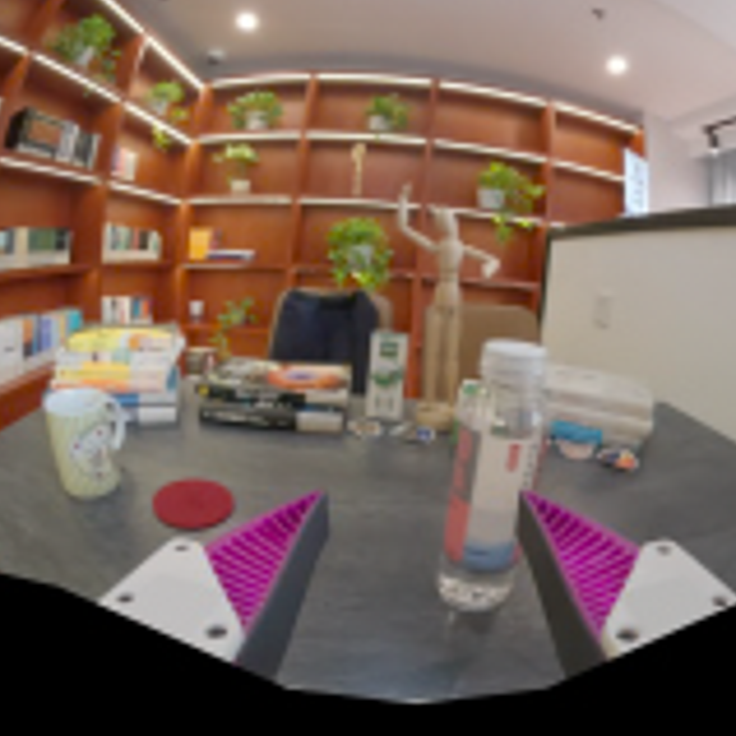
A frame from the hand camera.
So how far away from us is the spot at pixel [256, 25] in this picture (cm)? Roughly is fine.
168 cm.

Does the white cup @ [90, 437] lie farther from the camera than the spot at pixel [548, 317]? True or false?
False.

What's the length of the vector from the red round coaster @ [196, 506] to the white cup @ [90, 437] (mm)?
127 mm.

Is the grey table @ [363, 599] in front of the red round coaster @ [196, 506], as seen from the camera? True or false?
True.

